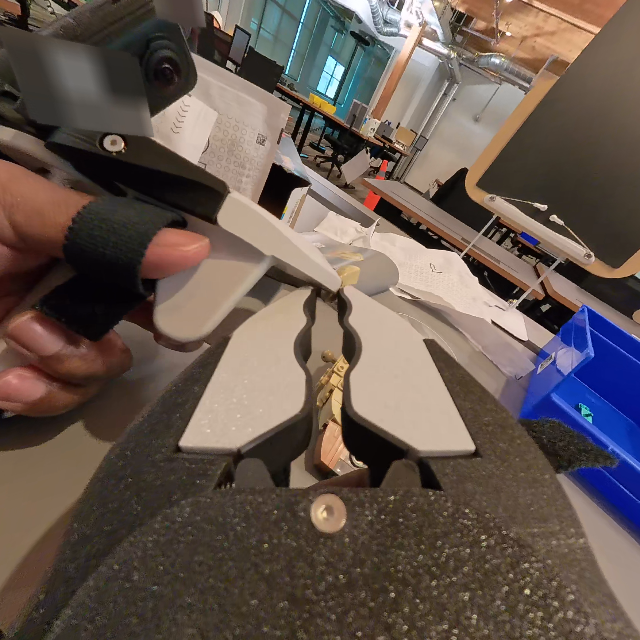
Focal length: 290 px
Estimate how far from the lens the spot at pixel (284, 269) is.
about 126 mm

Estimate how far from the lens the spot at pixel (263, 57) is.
about 2726 mm

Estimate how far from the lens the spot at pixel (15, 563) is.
about 115 mm

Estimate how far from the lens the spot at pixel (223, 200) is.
about 106 mm

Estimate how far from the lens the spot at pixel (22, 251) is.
about 106 mm

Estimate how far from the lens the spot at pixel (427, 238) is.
about 1830 mm

